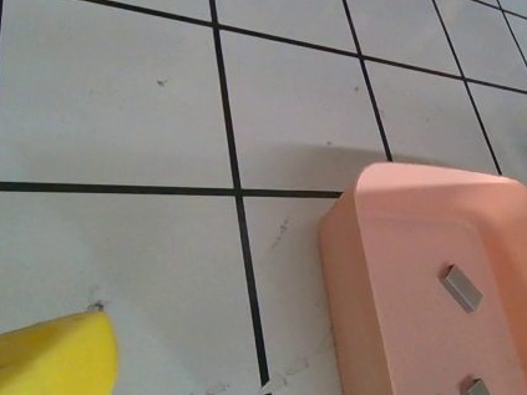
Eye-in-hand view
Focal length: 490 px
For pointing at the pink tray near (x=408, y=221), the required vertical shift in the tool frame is down.
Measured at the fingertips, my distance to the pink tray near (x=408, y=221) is 18.6 cm.
